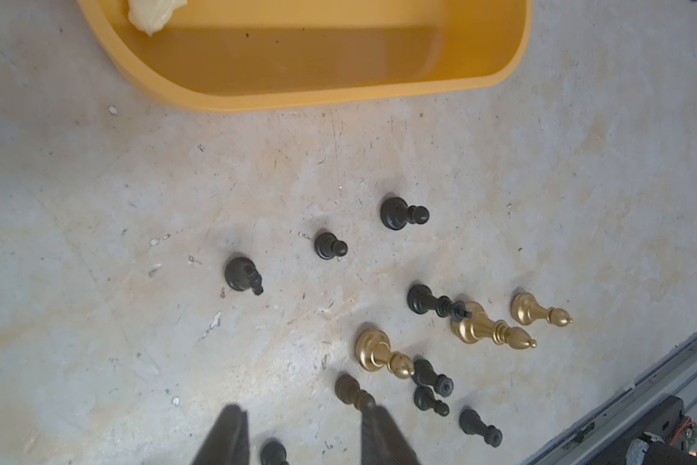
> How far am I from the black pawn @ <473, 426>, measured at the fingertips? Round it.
27 centimeters
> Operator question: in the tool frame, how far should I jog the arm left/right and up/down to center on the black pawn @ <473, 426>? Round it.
right: 13 centimeters, then down: 19 centimeters
